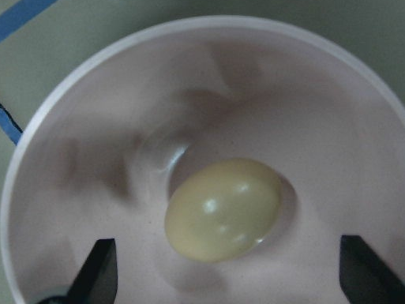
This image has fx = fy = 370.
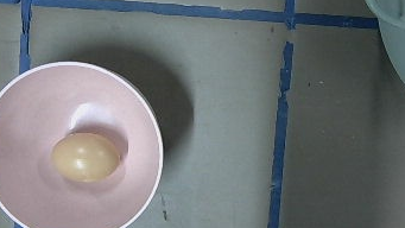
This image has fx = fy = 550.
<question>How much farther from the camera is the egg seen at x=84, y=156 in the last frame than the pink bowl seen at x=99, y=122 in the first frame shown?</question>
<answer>12.9 in.</answer>
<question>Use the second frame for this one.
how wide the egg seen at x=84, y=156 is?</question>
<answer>2.3 in.</answer>
